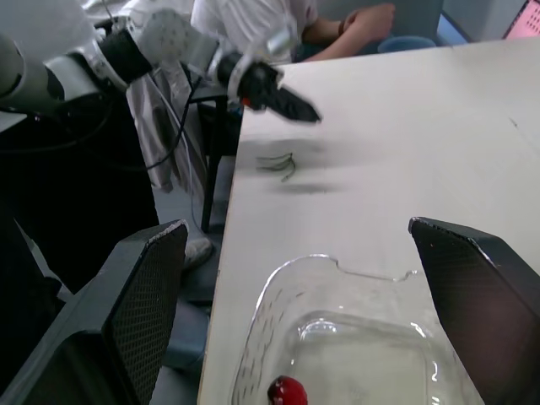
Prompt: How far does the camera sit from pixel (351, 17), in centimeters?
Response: About 87.7cm from the camera.

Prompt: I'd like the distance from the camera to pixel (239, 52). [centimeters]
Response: It's 42.3cm away.

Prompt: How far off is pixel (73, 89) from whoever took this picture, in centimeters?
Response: Depth: 37.9cm.

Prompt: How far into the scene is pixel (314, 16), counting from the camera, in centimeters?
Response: Approximately 92.5cm.

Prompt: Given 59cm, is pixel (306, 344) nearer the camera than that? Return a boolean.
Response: true

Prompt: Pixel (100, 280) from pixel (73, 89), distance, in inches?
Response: Approximately 15.7in.

